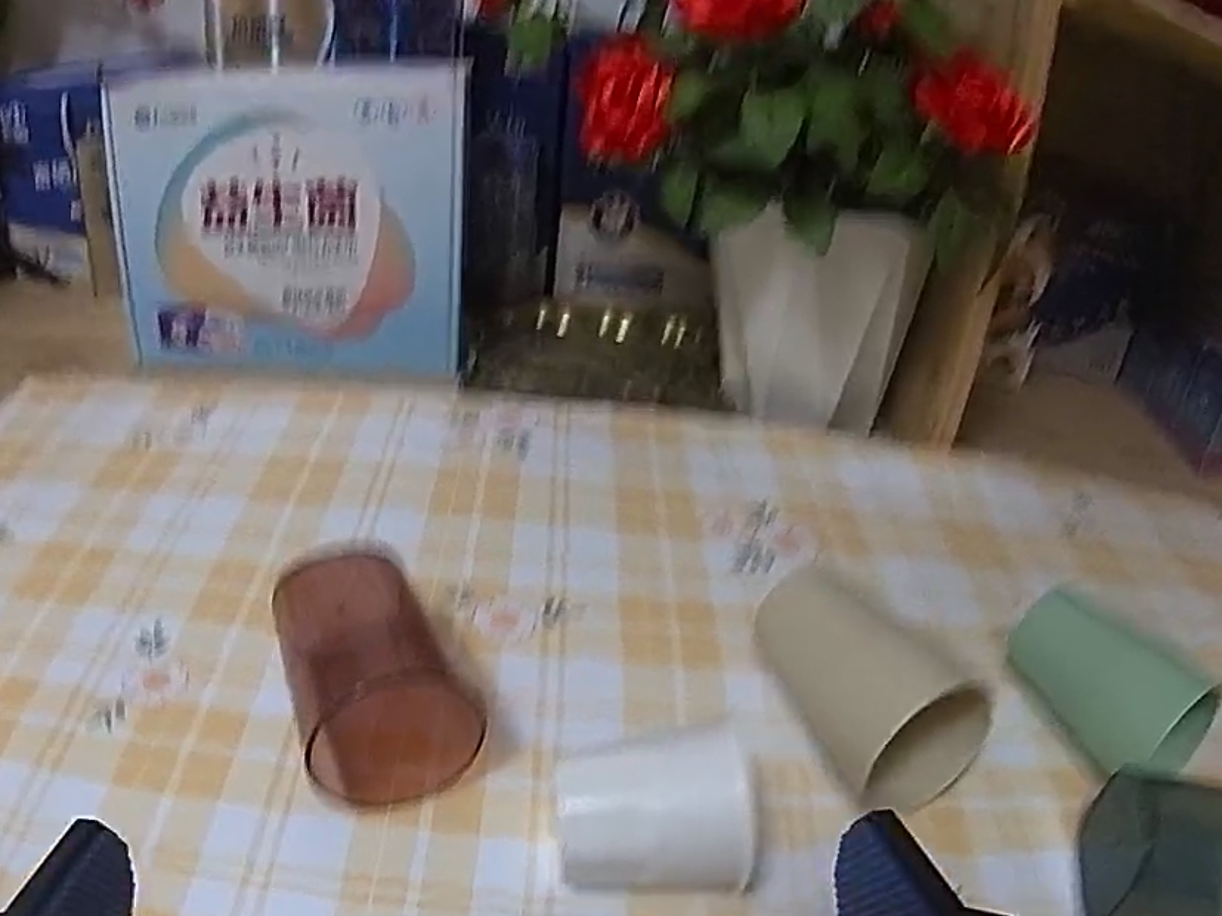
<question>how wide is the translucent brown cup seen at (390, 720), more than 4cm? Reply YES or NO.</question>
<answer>YES</answer>
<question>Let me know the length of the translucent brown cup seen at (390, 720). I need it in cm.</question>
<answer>10.8cm</answer>
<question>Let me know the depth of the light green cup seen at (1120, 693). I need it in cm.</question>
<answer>33.9cm</answer>
